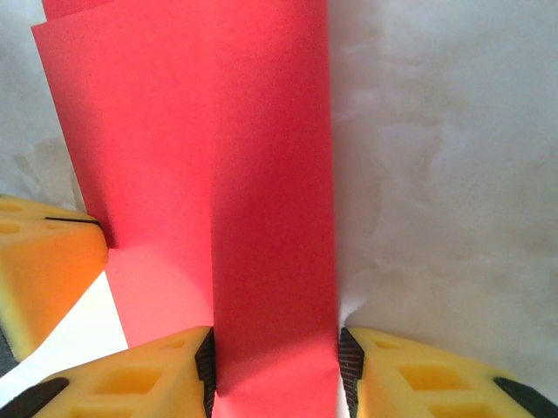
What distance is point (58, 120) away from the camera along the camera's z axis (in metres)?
0.11

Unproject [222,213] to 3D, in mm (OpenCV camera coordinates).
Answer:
(-14, 0, 84)

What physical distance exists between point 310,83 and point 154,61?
42 millimetres

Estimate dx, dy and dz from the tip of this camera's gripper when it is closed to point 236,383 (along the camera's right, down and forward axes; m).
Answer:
(-0.012, 0.012, 0.000)

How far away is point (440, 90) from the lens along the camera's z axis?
0.06 m

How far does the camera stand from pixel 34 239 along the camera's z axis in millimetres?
91

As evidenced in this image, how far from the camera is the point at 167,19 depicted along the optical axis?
8.0 cm

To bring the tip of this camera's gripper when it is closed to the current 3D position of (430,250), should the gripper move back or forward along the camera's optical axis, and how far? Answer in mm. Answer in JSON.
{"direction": "back", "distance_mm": 19}

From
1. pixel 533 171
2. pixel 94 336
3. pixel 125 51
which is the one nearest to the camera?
pixel 533 171

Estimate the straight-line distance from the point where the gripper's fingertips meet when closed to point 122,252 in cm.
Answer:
6.4

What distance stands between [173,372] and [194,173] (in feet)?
0.16

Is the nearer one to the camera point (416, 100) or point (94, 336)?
point (416, 100)

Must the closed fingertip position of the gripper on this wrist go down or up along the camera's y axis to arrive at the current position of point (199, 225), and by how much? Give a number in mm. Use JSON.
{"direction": "up", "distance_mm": 32}

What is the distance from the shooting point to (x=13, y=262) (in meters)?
0.09

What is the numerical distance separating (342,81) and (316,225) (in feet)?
0.10

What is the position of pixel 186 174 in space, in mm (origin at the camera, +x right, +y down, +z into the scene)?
(-25, -10, 93)

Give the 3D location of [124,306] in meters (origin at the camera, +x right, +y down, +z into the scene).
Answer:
(-0.059, 0.036, 0.131)

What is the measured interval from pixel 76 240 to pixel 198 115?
5.7 cm

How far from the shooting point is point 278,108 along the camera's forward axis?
0.07m

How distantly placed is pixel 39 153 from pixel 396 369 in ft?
0.43

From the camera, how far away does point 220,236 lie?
8.6 cm

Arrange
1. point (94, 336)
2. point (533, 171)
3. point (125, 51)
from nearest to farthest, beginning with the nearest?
point (533, 171) → point (125, 51) → point (94, 336)

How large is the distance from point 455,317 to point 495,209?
27 millimetres

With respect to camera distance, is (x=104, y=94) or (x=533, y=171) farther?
(x=104, y=94)

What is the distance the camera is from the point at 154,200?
0.10 metres

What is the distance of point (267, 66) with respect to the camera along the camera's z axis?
72 mm
